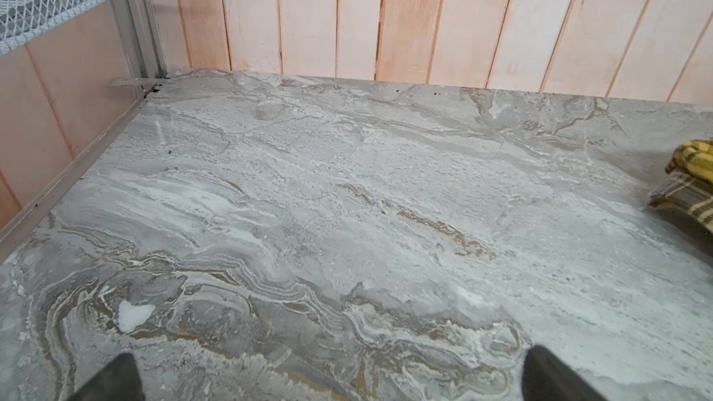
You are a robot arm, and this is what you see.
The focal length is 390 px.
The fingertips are 0.110 m off the countertop.
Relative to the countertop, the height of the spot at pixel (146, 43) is 0.021 m.
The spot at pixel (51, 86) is 0.031 m above the countertop.
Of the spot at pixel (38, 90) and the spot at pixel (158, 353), the spot at pixel (158, 353) is lower.
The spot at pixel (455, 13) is 0.067 m above the countertop.
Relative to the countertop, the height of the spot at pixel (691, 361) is 0.000 m.
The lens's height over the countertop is 0.207 m.
